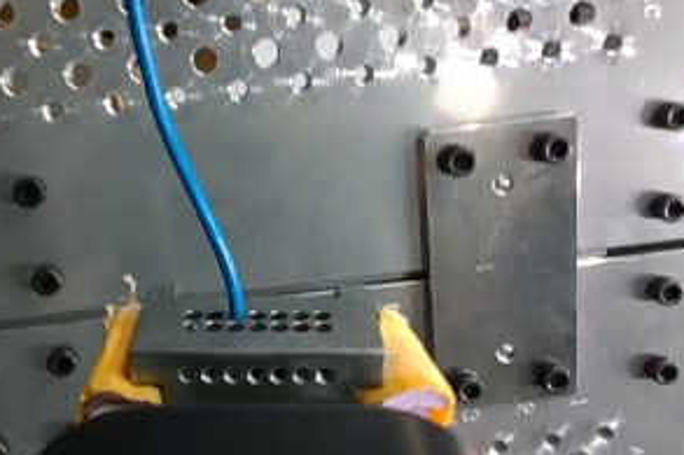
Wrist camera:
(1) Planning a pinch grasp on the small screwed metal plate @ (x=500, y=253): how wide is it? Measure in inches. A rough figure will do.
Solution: Around 2 in.
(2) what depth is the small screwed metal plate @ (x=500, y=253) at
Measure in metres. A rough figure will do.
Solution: Around 0.24 m.
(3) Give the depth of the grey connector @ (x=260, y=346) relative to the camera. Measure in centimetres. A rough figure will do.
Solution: Around 11 cm.
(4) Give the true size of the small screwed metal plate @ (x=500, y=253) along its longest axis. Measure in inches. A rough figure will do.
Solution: Around 4 in.
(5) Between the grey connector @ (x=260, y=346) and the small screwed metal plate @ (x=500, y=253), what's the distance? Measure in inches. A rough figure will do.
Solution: Around 6 in.
